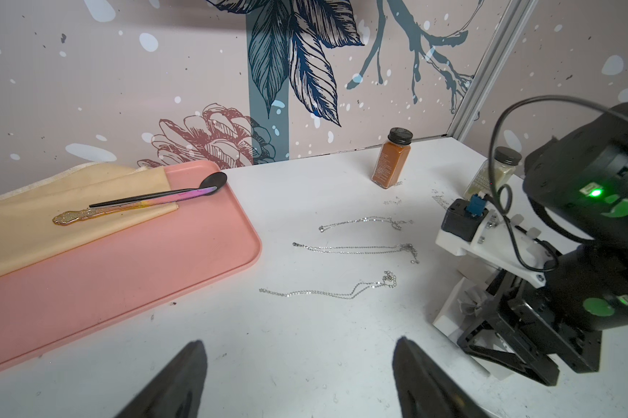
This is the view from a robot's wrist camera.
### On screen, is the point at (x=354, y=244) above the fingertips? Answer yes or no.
yes

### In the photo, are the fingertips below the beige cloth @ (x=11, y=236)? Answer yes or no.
yes

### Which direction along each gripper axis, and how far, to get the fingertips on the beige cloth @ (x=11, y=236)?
left: 376mm / down: 82mm / forward: 210mm

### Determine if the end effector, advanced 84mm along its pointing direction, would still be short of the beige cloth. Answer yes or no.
yes

